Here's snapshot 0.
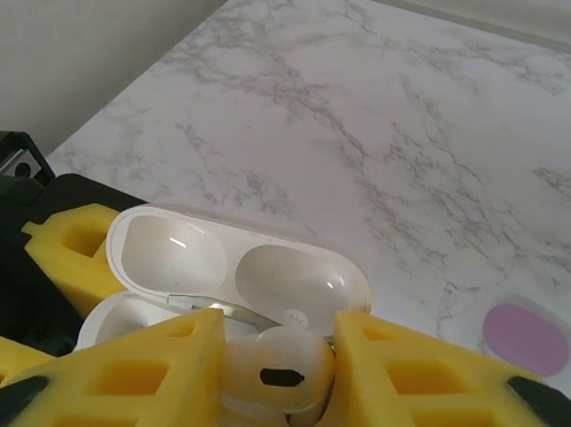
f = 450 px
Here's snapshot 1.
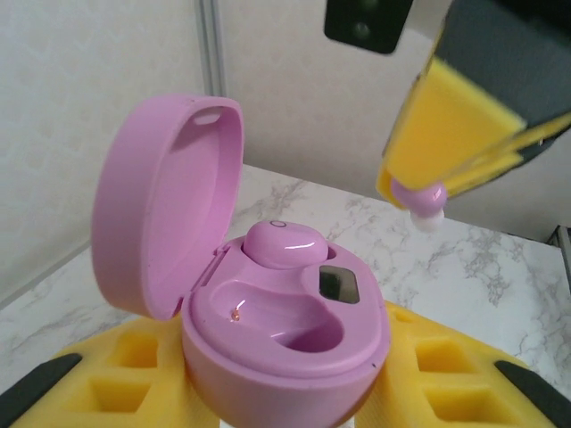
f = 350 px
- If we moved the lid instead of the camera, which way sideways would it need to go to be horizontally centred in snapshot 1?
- Right
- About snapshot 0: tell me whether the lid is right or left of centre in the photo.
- Left
